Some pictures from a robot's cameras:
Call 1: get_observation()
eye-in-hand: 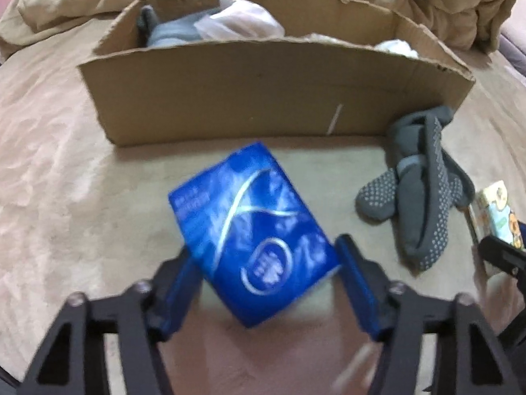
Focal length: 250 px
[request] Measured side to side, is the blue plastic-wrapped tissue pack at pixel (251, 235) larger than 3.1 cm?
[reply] Yep
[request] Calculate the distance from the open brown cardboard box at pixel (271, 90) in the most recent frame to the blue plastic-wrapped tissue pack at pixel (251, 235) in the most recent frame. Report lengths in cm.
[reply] 7.1 cm
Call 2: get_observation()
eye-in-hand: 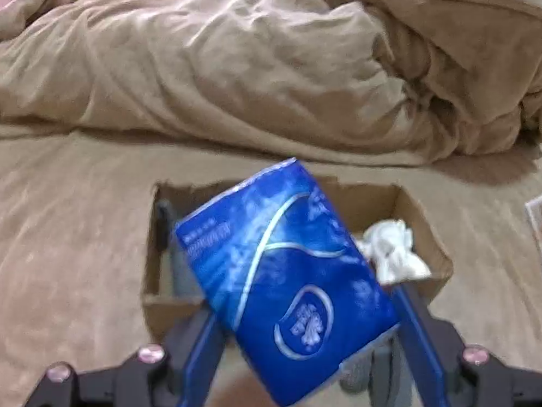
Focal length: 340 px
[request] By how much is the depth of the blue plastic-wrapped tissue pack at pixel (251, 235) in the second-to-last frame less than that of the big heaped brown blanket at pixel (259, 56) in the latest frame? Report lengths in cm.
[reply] 32.0 cm
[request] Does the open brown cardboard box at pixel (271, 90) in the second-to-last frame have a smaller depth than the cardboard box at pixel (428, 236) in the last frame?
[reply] Yep
